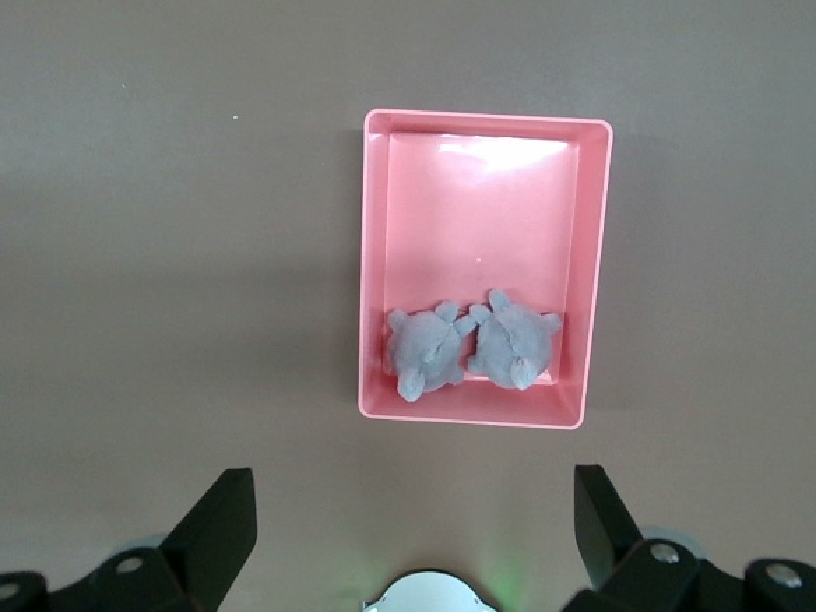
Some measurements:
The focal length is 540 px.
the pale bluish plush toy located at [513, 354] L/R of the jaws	right
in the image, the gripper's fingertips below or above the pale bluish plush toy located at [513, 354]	below
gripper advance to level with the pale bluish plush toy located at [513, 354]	16.6 inches
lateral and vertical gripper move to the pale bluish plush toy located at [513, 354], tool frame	3.3 inches right and 2.8 inches down
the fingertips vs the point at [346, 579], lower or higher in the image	higher
